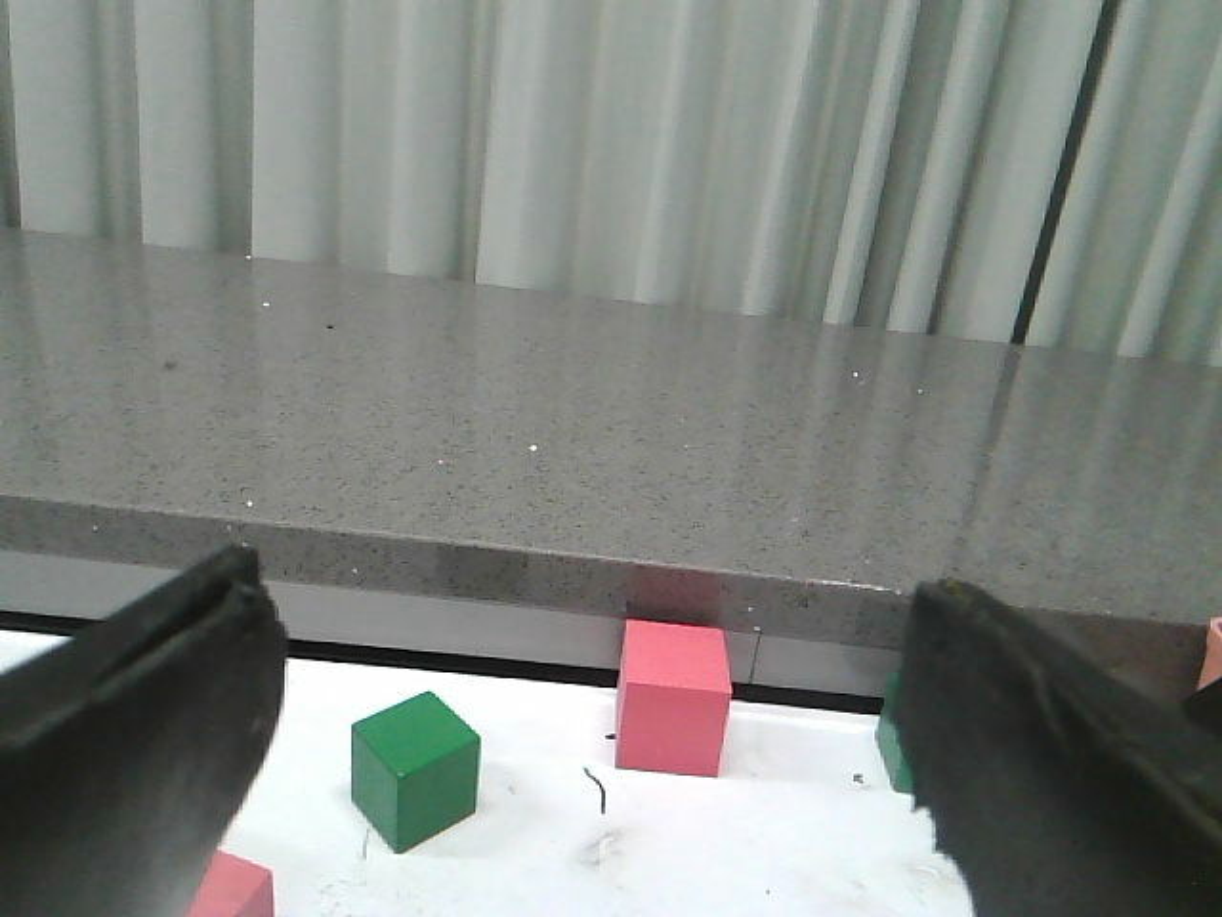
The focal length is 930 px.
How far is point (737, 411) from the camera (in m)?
0.83
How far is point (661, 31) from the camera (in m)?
1.05
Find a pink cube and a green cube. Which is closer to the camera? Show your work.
Pink cube: at (673, 705), depth ≈ 51.9 cm
Green cube: at (413, 749), depth ≈ 46.5 cm
Comparison: 46.5 < 51.9
Closer: green cube
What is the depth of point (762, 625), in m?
0.58
